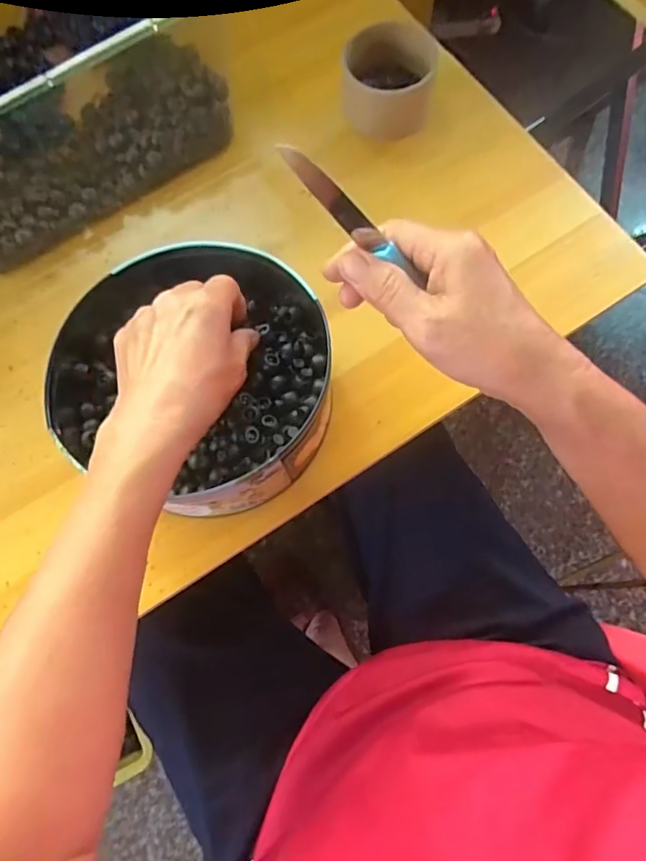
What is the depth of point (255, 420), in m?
0.365
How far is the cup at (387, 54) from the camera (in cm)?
48.3
